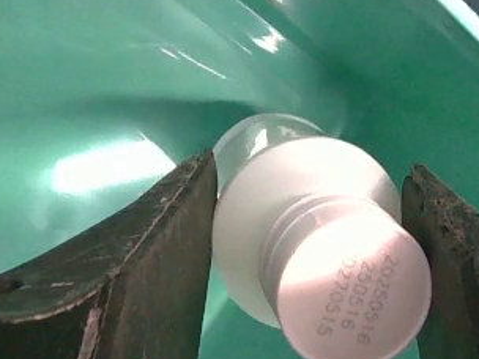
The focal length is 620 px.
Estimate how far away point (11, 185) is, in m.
0.196
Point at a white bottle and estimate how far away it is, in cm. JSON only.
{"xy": [319, 260], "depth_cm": 9.9}
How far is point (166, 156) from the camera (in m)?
0.216
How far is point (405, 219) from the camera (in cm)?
13.4
